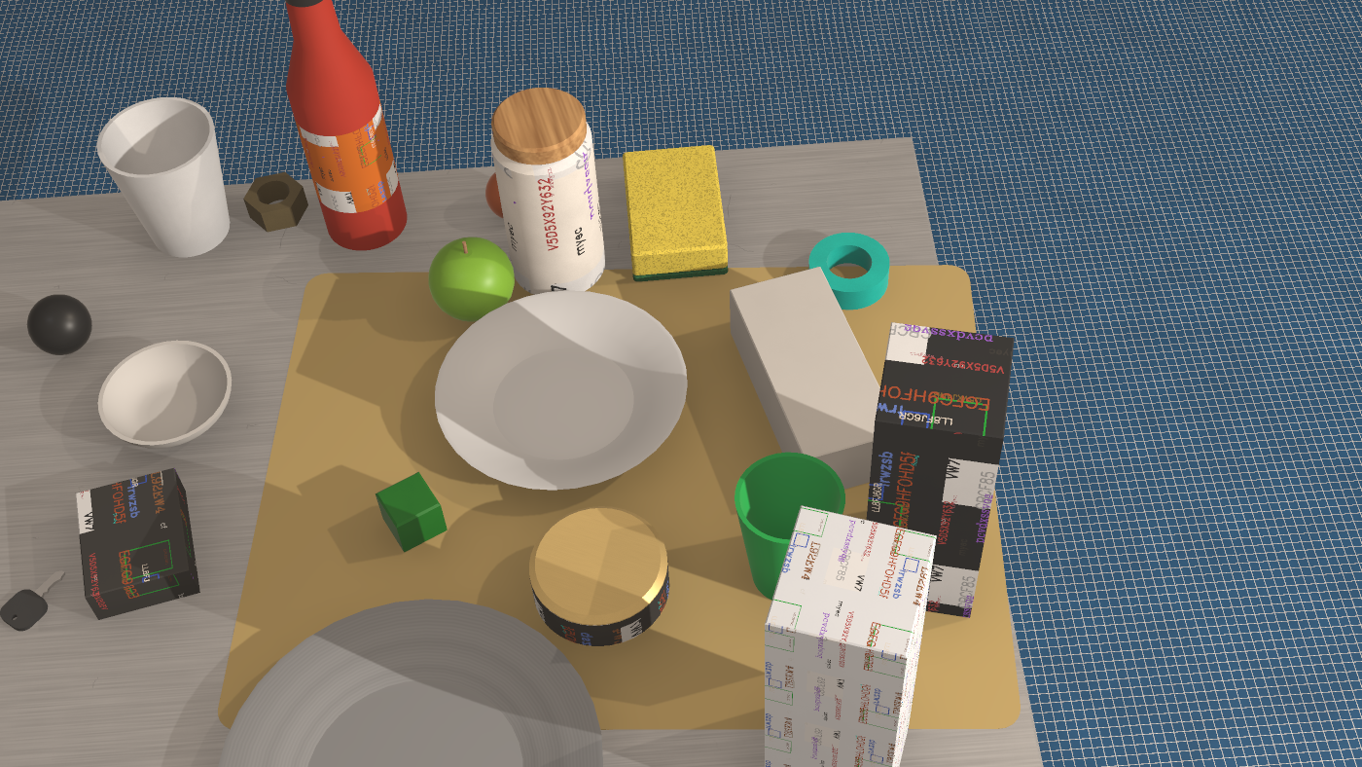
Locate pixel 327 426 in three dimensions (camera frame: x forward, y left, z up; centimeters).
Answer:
(114.0, 24.0, -2.9)

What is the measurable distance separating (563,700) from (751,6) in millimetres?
1910

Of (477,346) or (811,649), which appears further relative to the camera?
(477,346)

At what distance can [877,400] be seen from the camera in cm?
107.7

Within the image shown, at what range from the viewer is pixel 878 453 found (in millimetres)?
916

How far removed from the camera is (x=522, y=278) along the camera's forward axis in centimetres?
119.3

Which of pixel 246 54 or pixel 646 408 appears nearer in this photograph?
pixel 646 408

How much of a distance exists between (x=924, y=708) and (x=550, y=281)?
401mm

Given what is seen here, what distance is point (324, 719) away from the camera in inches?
39.27

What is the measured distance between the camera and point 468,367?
3.766 ft

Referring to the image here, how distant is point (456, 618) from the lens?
40.33 inches

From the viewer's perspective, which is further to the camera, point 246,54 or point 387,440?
point 246,54

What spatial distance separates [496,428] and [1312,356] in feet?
4.80

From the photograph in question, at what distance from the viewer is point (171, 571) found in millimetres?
1040

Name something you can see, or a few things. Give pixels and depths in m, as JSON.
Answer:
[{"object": "can", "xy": [599, 576], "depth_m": 1.017}, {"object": "cup", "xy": [179, 194], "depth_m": 1.184}]

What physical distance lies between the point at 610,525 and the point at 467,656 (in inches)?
4.64

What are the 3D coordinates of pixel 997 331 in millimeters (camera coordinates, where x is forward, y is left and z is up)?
(2275, -429, 70)

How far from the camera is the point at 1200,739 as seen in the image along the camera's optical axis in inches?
74.65
